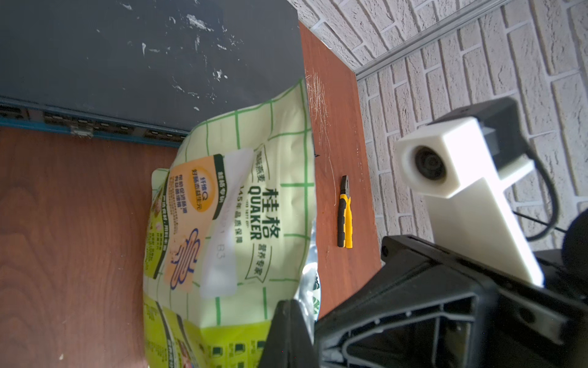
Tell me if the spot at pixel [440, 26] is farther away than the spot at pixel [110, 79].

yep

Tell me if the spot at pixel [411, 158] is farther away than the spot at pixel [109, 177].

nope

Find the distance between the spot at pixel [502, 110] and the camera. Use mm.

Approximately 95 mm.

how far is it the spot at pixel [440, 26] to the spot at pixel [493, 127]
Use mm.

It comes to 727 mm.

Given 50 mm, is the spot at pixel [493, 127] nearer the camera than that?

nope

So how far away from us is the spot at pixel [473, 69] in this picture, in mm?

Roughly 556 mm from the viewpoint.

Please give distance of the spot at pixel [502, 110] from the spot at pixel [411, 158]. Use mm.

40 mm

